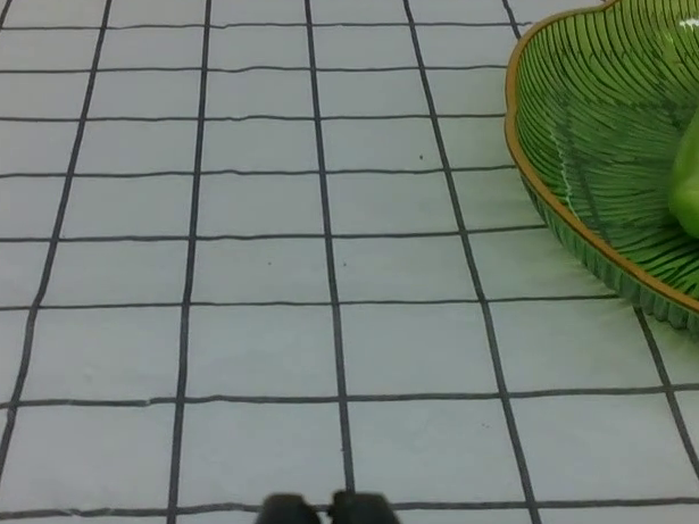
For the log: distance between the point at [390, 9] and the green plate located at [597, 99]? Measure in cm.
~13.2 cm
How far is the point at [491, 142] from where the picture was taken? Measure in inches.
~16.3 in
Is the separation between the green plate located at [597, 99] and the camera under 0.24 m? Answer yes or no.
no
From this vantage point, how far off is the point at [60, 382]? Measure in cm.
~30.1 cm
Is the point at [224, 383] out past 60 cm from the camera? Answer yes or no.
no
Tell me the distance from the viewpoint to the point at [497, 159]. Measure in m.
~0.403 m
